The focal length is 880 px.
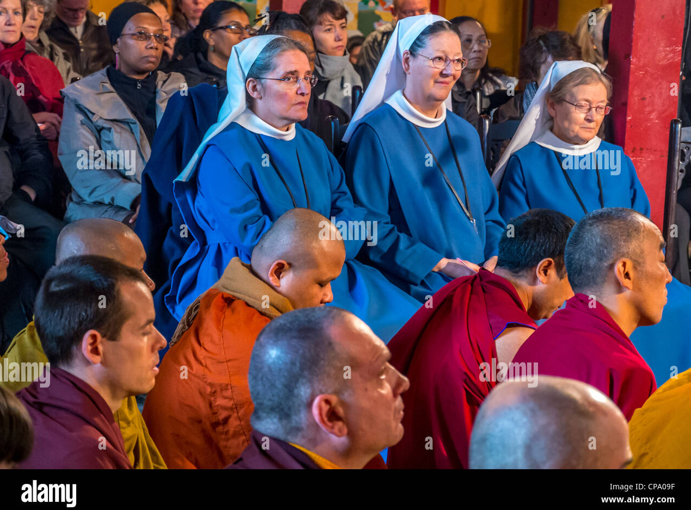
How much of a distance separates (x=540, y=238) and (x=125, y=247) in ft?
4.51

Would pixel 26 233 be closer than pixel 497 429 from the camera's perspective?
No

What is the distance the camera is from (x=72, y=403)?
1997mm

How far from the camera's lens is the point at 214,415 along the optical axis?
250 cm

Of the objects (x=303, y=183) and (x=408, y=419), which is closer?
(x=408, y=419)

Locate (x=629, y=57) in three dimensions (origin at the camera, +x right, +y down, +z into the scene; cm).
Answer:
(163, -113, 503)

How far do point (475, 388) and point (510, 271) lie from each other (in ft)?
1.86

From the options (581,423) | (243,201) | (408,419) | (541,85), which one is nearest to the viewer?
(581,423)

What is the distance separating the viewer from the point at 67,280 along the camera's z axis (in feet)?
6.79

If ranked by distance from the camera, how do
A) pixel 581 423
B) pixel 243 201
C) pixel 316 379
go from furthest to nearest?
pixel 243 201 → pixel 316 379 → pixel 581 423

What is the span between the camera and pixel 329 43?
5210 millimetres

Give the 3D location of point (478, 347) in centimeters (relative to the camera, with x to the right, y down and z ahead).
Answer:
(40, 28, 264)

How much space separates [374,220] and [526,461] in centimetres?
264

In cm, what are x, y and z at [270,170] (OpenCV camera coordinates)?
(-33, -37, 384)

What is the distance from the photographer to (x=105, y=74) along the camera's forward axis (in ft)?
14.7

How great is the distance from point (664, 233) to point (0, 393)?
4018mm

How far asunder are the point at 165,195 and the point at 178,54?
1.24 m

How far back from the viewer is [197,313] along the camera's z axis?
2.69m

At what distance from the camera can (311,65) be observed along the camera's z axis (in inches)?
167

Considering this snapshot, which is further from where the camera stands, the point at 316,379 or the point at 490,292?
the point at 490,292

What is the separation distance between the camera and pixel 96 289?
2046 mm

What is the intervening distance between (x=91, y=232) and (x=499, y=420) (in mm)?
1832

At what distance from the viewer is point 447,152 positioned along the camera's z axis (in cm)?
426
